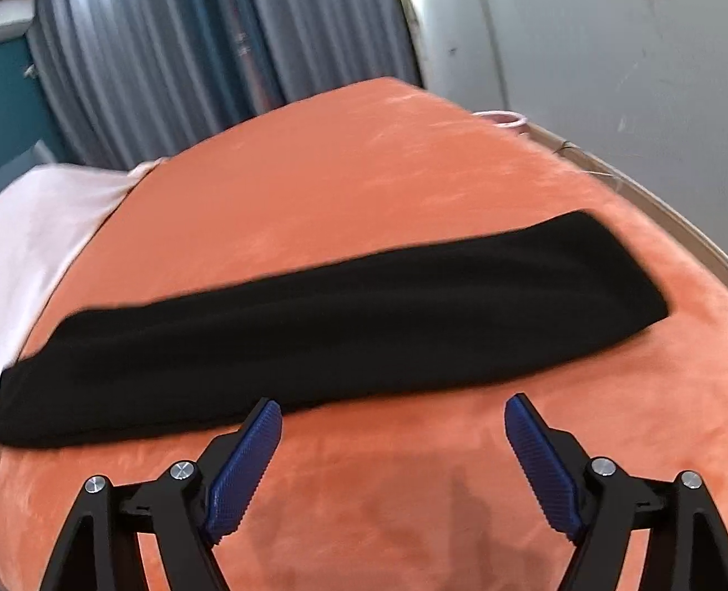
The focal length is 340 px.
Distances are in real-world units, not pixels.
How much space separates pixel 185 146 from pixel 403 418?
203.1 cm

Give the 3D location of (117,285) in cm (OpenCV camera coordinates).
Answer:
(-39.3, -1.9, 44.2)

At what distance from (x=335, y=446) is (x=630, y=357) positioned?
188 mm

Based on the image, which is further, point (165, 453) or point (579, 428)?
point (165, 453)

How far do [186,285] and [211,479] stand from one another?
341 millimetres

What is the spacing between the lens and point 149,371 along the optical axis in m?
0.25

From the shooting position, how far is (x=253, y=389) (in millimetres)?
214

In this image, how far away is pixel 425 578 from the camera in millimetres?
115

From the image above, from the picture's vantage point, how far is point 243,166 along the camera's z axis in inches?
26.59

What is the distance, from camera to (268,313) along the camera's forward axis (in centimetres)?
24.6

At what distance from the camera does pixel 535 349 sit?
0.605 feet

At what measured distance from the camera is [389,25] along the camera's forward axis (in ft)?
4.52

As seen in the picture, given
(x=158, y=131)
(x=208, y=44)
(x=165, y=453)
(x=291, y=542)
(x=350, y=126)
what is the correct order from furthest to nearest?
(x=158, y=131)
(x=208, y=44)
(x=350, y=126)
(x=165, y=453)
(x=291, y=542)

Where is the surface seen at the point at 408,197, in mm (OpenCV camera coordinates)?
(49, -110, 369)

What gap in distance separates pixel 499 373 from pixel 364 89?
1.19 metres

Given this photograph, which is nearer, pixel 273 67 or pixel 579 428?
pixel 579 428

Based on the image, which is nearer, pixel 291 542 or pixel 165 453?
pixel 291 542

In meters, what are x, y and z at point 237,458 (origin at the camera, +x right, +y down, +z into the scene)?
(-0.035, 0.044, 0.082)

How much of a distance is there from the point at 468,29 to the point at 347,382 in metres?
2.25

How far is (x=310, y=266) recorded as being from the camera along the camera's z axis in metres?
0.31

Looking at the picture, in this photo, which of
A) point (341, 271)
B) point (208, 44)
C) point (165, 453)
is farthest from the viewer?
point (208, 44)

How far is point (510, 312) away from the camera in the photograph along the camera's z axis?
0.20 m

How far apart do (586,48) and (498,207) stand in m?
1.23
